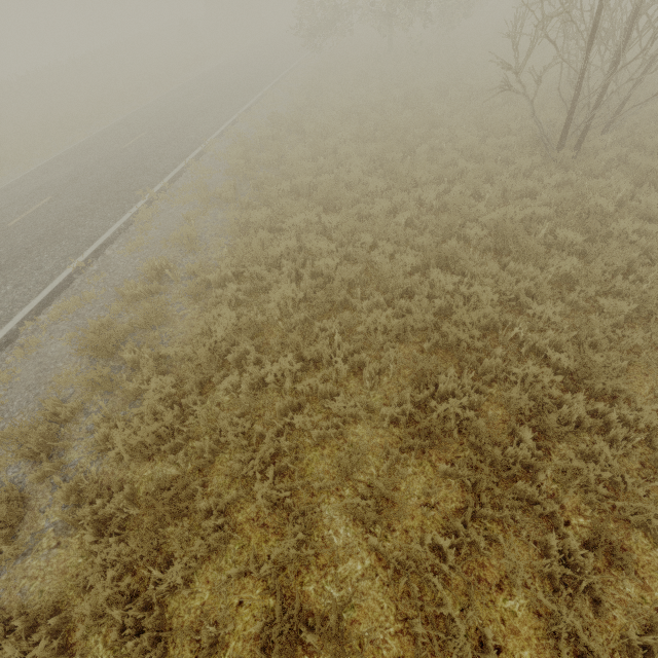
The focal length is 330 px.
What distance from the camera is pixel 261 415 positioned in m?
5.05

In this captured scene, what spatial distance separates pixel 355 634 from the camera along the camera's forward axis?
3311 mm

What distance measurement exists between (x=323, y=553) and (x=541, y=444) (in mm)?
2957

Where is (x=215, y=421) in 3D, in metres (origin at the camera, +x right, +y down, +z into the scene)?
(-1.77, 1.43, 5.12)

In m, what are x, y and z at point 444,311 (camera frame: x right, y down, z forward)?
(2.08, -0.32, 5.93)

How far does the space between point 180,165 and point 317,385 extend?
35.3 feet

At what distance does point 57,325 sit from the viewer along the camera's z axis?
6.86 m

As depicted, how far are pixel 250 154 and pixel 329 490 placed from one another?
10.9 metres

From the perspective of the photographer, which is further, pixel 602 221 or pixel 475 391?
pixel 602 221

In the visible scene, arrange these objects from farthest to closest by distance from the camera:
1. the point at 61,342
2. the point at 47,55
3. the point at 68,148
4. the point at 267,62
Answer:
the point at 47,55
the point at 267,62
the point at 68,148
the point at 61,342

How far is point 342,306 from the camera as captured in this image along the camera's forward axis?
6.35m

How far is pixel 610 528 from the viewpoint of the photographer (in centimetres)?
362

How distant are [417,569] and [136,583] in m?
3.24

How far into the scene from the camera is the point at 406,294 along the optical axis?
645 centimetres

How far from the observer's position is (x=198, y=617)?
355cm

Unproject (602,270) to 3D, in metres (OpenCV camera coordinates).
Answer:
(4.94, -1.05, 5.94)

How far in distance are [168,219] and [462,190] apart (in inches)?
316

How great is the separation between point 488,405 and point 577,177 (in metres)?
6.95

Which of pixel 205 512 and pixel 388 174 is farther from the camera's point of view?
pixel 388 174

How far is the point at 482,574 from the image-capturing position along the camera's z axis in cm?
350

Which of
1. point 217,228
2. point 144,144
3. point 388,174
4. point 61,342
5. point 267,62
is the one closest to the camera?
point 61,342

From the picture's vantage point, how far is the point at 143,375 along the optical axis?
5.51m

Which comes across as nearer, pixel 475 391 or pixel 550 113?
pixel 475 391
